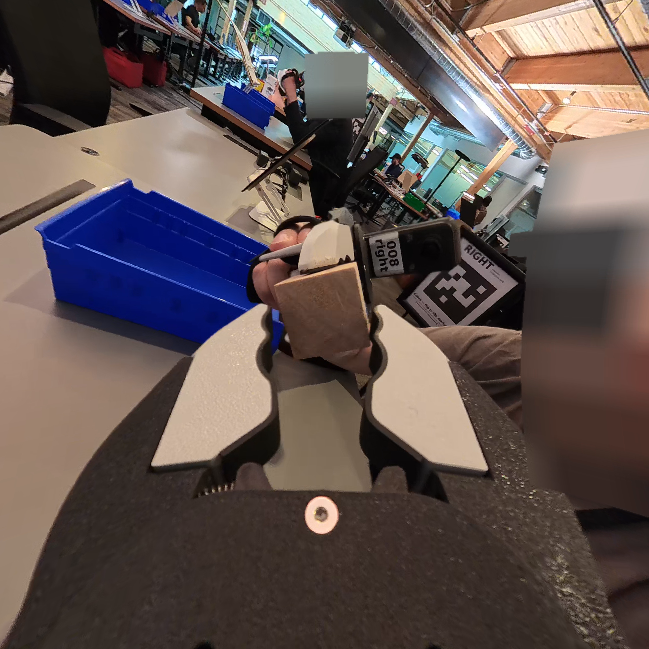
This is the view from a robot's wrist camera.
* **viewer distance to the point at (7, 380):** 262 mm
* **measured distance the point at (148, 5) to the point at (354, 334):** 5479 mm
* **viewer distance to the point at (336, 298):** 122 mm
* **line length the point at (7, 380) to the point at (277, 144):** 1822 mm
